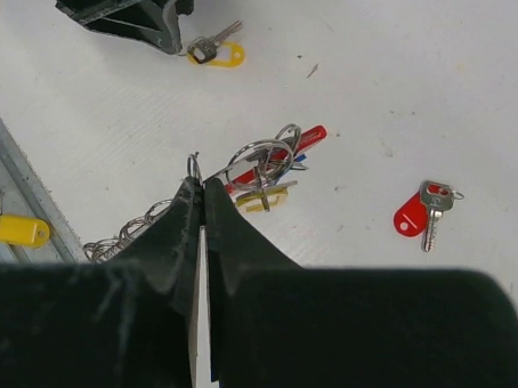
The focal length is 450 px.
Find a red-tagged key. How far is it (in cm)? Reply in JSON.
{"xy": [410, 218], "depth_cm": 33.3}
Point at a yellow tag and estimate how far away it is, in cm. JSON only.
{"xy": [235, 61], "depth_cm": 37.3}
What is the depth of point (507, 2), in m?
0.37
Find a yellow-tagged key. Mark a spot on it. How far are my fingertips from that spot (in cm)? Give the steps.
Where the fingertips would meet: pixel (203, 186), depth ≈ 14.9 cm
Yellow-tagged key: pixel (13, 229), depth ≈ 35.1 cm
Forward = object depth − fingertip depth = 35.1 − 14.9 = 20.2 cm
Right of the fingertips ≈ -15.4 cm
Down from the fingertips ≈ 5.9 cm
Total distance = √(forward² + right² + down²) = √(20.2² + (-15.4)² + 5.9²) = 26.1 cm
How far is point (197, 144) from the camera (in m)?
0.36
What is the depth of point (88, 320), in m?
0.03
